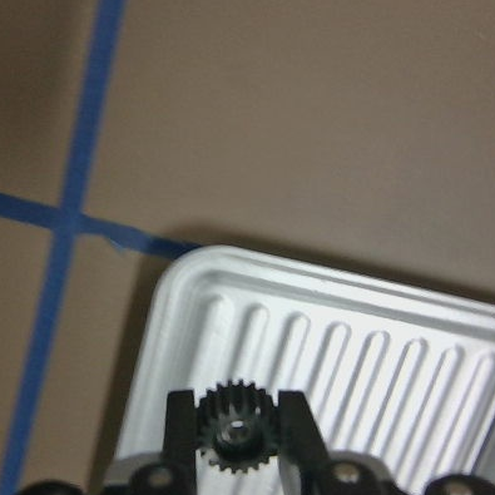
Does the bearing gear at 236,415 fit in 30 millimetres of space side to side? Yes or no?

Yes.

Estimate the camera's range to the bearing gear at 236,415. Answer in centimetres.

14.3 centimetres.

